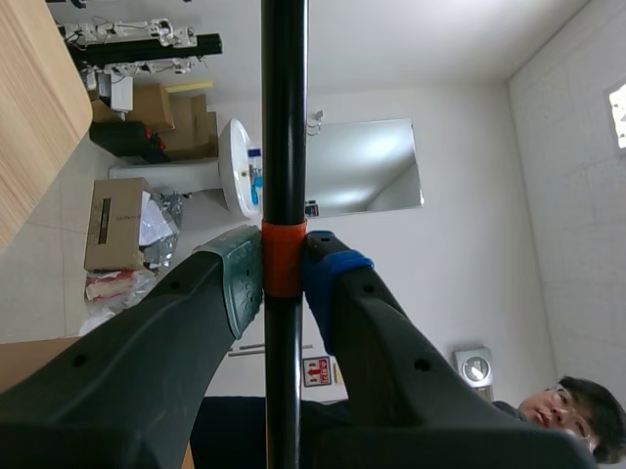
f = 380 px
- Estimate depth: point x=312, y=58.
- The depth of point x=312, y=58 is 212 centimeters.
- How far back from the lens is point x=510, y=291?
- Along the camera's viewing axis, point x=510, y=291 is 239 centimeters out.
- Find the depth of point x=506, y=154.
- Point x=506, y=154 sits 245 centimeters from the camera.
